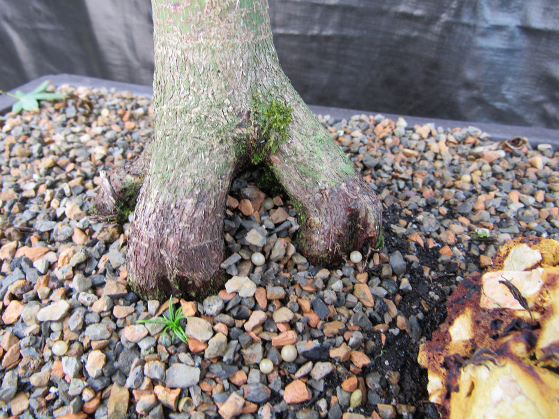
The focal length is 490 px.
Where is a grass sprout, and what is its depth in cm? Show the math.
Position in the image: (171, 323)
Edges: (150, 318), (187, 337)
Size in pixels = sqrt((187 - 150)^2 + (337 - 318)^2) = 42 px
Actual size ≈ 1.6 cm
Depth = focal length * actual size / size in pixels = 490 * 1.6 / 42 = 18.7 cm
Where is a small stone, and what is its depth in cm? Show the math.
Position in the image: (181, 376)
Edges: (165, 377), (199, 375)
Size in pixels = sqrt((199 - 165)^2 + (377 - 375)^2) = 34 px
Actual size ≈ 1.2 cm
Depth = focal length * actual size / size in pixels = 490 * 1.2 / 34 = 17.3 cm
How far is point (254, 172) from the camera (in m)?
0.218
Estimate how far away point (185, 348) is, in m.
0.179
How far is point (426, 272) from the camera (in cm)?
20.6
